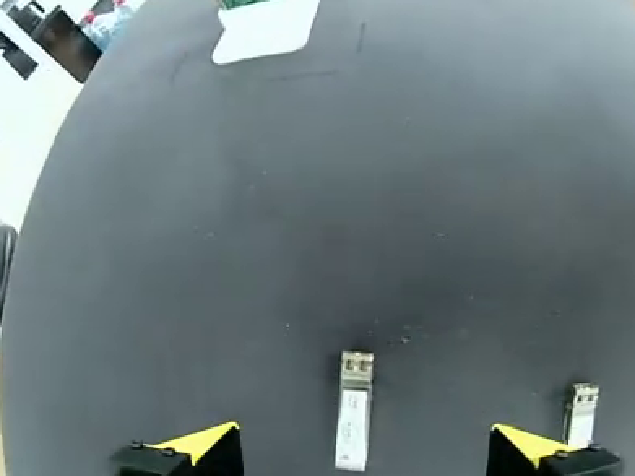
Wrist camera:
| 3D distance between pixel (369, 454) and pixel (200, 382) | 96 mm |
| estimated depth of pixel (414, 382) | 142 mm |
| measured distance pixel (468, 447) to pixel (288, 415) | 89 mm |
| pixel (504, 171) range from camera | 170 mm |
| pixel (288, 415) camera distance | 149 mm |
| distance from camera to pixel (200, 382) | 165 mm |
